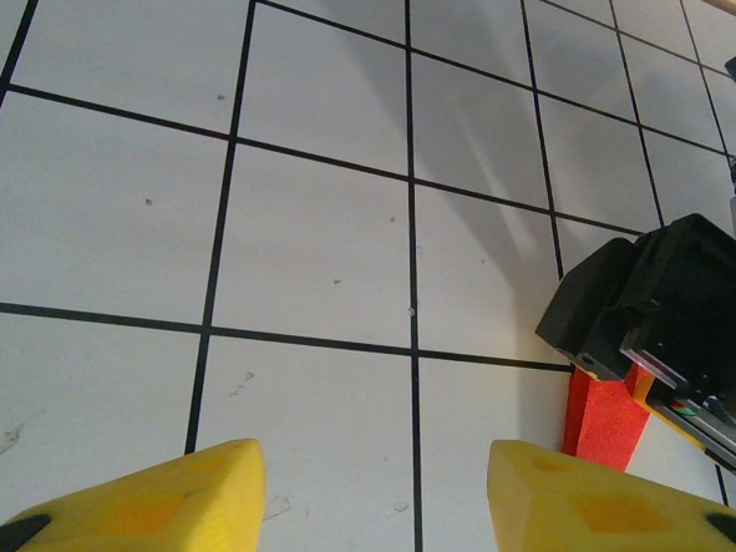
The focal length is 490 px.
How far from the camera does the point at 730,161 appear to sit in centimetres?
41.1

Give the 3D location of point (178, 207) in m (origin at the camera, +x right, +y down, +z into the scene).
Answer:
(-0.087, -0.031, 0.226)

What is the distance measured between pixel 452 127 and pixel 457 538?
0.752ft

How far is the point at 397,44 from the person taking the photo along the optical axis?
0.318m

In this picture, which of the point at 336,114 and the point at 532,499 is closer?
the point at 532,499

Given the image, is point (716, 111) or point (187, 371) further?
point (716, 111)

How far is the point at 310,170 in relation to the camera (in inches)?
10.22

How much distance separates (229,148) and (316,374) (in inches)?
4.72

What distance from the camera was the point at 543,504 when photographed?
0.222ft

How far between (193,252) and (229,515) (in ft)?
0.547

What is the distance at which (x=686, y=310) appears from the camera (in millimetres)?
176

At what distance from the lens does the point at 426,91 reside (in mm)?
311

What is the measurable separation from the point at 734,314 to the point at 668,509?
134 millimetres

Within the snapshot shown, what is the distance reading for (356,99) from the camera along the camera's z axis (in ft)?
0.946

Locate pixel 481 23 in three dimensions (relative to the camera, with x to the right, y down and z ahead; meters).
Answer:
(0.082, -0.183, 0.357)

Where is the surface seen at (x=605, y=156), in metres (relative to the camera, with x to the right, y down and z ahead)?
(0.172, -0.086, 0.355)

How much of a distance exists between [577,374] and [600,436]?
0.112 feet

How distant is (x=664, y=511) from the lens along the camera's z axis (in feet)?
0.214

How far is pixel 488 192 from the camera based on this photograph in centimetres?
30.0

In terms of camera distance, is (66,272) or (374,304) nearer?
(66,272)

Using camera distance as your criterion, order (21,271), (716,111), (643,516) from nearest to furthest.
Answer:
1. (643,516)
2. (21,271)
3. (716,111)

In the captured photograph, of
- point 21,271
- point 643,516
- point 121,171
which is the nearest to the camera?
point 643,516

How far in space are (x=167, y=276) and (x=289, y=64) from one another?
0.470ft
